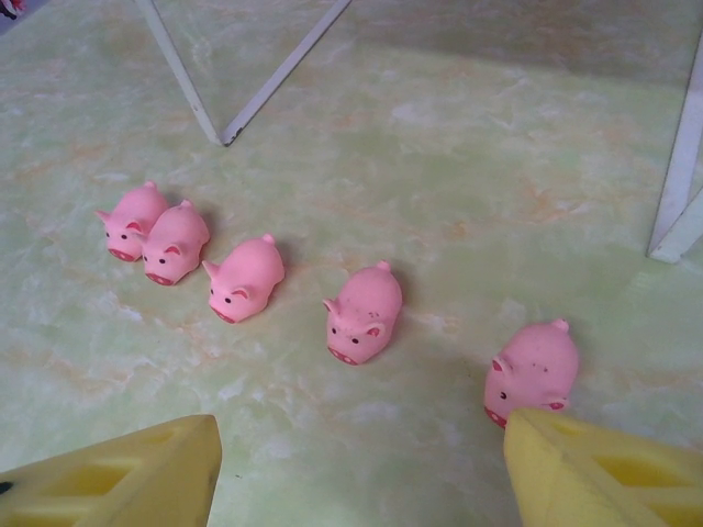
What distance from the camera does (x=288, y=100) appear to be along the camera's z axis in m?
0.326

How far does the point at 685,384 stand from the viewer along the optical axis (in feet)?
0.599

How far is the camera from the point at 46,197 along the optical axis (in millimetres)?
313

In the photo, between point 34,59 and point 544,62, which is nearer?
point 544,62

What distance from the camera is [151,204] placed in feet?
0.853

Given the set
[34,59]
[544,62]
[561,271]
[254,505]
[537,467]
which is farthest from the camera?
[34,59]

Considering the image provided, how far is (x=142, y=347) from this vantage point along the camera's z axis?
0.234 m

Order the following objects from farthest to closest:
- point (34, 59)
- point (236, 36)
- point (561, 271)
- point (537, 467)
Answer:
1. point (34, 59)
2. point (236, 36)
3. point (561, 271)
4. point (537, 467)

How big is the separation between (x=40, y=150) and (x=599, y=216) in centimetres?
41.0

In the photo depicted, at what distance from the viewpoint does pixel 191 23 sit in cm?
41.3

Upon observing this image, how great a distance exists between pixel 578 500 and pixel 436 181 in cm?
21.7

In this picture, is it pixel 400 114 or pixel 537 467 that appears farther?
pixel 400 114

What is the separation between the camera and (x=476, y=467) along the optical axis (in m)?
0.179

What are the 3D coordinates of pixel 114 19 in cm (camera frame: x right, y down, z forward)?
(-25.1, -25.7, 44.3)

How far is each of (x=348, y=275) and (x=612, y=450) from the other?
17.6cm

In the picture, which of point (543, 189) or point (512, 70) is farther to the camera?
point (512, 70)

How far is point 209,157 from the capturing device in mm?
307

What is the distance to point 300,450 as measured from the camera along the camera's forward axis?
19.4 centimetres

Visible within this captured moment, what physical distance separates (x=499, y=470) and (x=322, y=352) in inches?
3.76

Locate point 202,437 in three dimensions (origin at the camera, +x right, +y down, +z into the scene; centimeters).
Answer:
(-3.0, 3.5, 8.5)

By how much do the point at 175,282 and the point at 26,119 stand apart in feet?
0.854

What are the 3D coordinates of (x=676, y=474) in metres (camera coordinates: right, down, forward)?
(0.048, 0.032, 0.064)

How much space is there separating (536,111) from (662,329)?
15.7 cm
